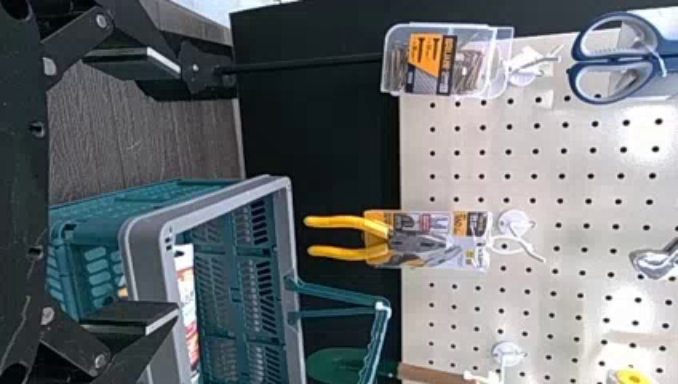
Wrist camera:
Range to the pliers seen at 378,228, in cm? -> 38.6 centimeters.
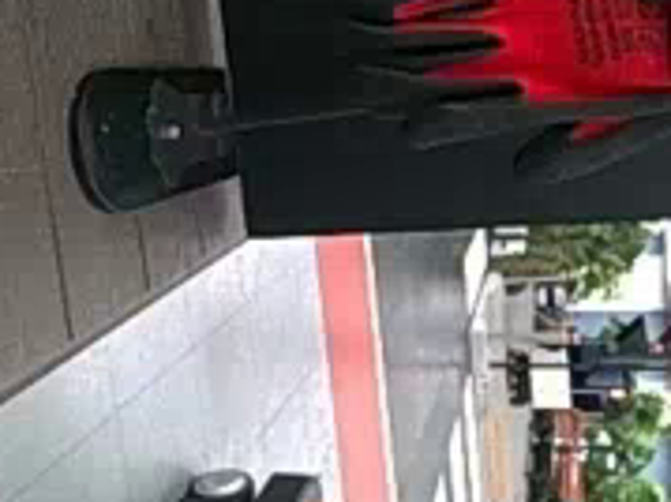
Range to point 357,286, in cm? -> 329.8 centimeters.
